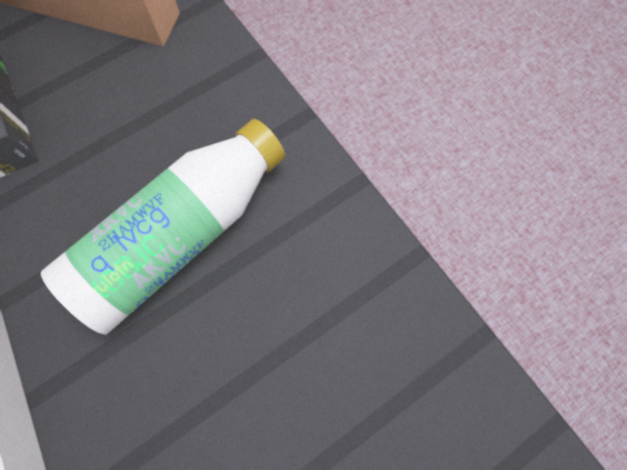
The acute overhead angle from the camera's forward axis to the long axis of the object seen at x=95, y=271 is 43°.
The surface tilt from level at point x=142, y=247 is 26°.
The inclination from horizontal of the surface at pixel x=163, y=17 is 90°.
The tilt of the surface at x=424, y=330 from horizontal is 0°.
